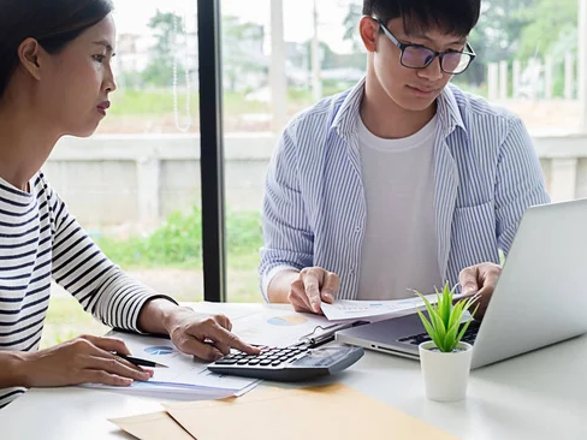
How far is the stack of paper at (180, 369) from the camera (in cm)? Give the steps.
Endpoints: (83, 386), (257, 381)
True size ≈ 25.3 cm
Size in the image = √((257 - 83)² + (386 - 381)²) = 174 px
Focal length ≈ 840 px
Depth = focal length · true size / size in the image = 840 · 25.3 / 174 = 122.1 cm
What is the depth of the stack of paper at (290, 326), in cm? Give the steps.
Endpoints: (232, 324), (335, 324)
True size ≈ 18.4 cm
Size in the image = 335 - 232 = 103 px
Depth = focal length · true size / size in the image = 840 · 18.4 / 103 = 150.1 cm
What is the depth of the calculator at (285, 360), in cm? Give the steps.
Endpoints: (210, 363), (355, 362)
True size ≈ 21.4 cm
Size in the image = √((355 - 210)² + (363 - 362)²) = 145 px
Depth = focal length · true size / size in the image = 840 · 21.4 / 145 = 124.0 cm
